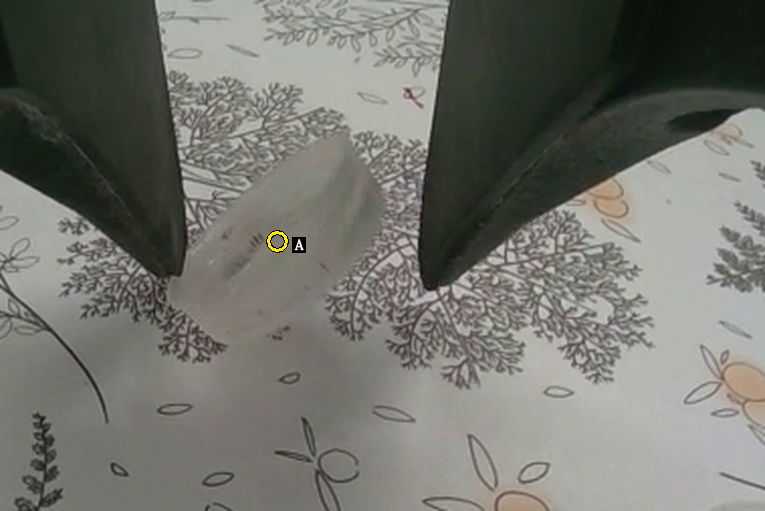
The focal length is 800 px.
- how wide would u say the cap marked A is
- 0.026 m
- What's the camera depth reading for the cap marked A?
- 0.146 m
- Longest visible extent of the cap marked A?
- 0.044 m
